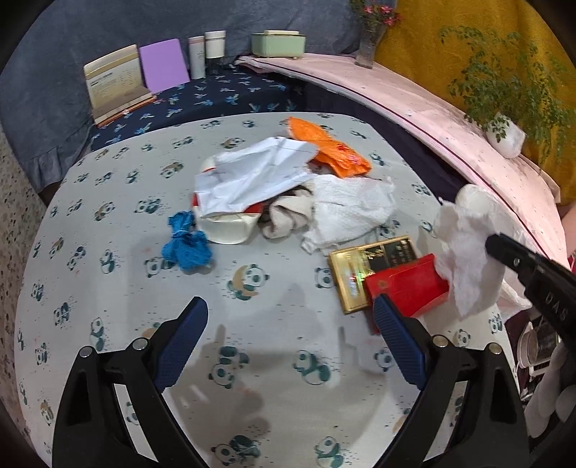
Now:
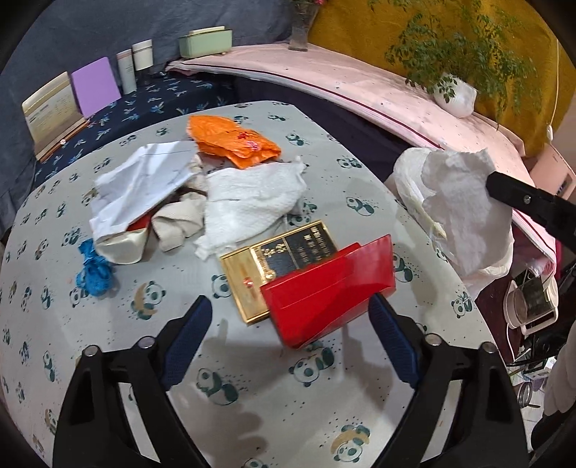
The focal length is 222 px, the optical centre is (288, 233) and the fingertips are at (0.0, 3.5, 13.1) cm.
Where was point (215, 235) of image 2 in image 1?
[323, 232]
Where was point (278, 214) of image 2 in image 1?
[374, 224]
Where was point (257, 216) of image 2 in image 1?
[358, 223]
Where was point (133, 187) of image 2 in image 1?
[259, 172]
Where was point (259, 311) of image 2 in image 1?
[359, 303]
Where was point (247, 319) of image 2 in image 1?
[350, 308]
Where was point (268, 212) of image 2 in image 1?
[367, 221]
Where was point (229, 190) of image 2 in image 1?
[335, 195]
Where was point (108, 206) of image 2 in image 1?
[223, 185]
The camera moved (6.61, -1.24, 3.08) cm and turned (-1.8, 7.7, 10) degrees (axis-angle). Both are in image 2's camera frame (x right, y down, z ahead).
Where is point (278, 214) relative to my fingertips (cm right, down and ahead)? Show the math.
Same point in image 1: (374, 224)
Lens distortion: too large to triangulate
Depth by eye ≈ 20.0 cm
Right of the camera = (x - centre x) · depth / focal length = (278 - 288) · 20.0 / 222 = -0.9 cm
Down from the camera = (y - centre y) · depth / focal length = (214 - 233) · 20.0 / 222 = -1.7 cm
From the fingertips = (right, down, depth) - fingertips = (-0.9, -1.7, 20.0) - (0.0, 3.5, 13.1) = (-0.9, -5.2, 6.9) cm
Would the fingertips close on that exact spot? no
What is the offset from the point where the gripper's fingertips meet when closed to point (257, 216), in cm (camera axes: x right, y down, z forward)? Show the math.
Same point in image 1: (358, 223)
Lens distortion: small
Corrected for the turn = (358, 223) rotated by (1.8, -7.7, -10) degrees = (323, 207)
Parallax in x = 323 - 257 = 66 px
Pixels from centre = 323 - 288 = 35 px
Depth = (focal length · move right - pixels from centre · move ahead) / parallax = (222 · 6.61 - 35 · 3.08) / 66 = (1467.42 - 107.8) / 66 = 1359.62 / 66 = 20.6 cm
Right of the camera = (x - centre x) · depth / focal length = (257 - 288) · 20.6 / 222 = -2.9 cm
Down from the camera = (y - centre y) · depth / focal length = (216 - 233) · 20.6 / 222 = -1.6 cm
From the fingertips = (right, down, depth) - fingertips = (-2.9, -1.6, 20.6) - (0.0, 3.5, 13.1) = (-2.9, -5.1, 7.5) cm
Would the fingertips close on that exact spot? no
